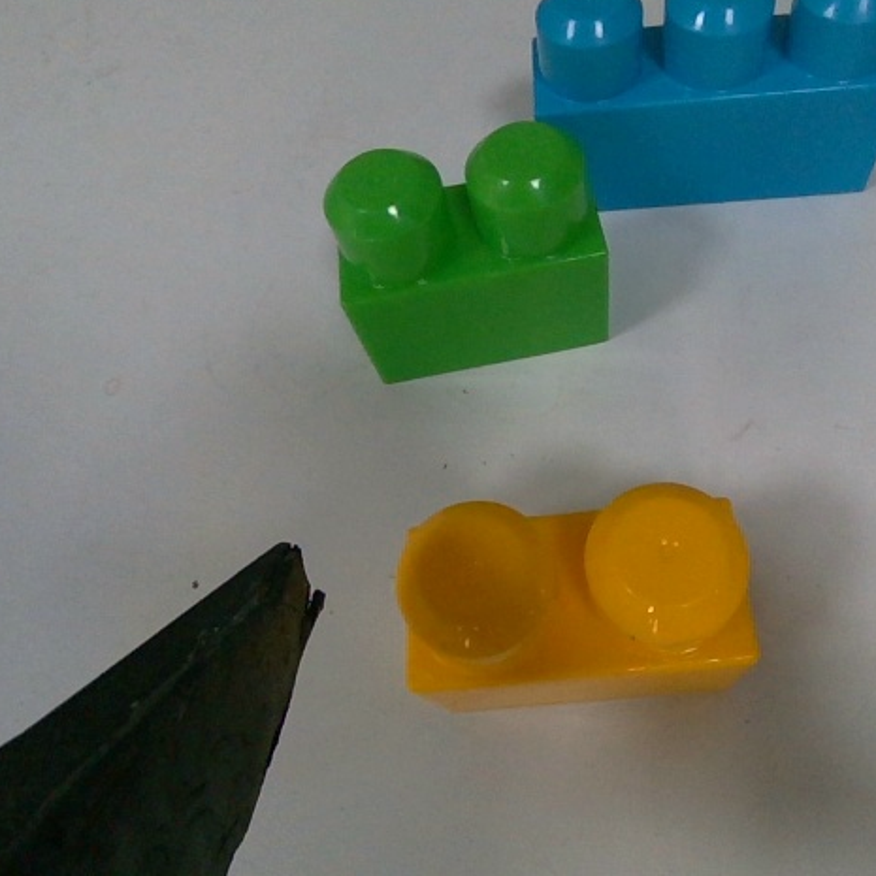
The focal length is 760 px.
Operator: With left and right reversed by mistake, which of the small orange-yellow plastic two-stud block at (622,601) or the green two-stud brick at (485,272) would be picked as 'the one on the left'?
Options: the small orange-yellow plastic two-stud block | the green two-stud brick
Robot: the small orange-yellow plastic two-stud block
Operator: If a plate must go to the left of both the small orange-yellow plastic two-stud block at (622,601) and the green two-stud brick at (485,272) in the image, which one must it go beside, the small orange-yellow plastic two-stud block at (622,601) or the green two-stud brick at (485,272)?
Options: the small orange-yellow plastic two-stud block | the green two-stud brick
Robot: the green two-stud brick
